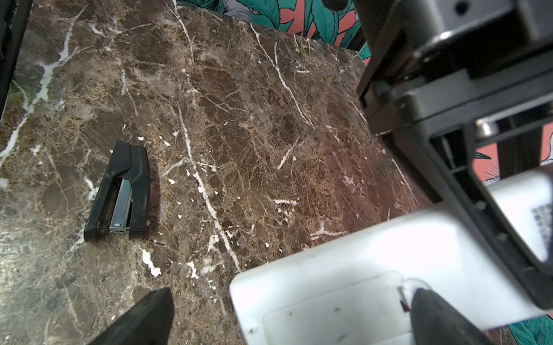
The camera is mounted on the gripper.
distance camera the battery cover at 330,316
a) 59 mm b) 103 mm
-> b
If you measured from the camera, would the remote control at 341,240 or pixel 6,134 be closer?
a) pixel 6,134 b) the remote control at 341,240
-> b
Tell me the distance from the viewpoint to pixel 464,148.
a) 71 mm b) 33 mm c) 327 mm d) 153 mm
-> a
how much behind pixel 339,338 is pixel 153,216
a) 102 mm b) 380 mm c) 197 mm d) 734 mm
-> c
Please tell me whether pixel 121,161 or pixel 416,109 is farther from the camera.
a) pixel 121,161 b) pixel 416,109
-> a
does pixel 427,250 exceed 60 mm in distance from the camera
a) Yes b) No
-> a
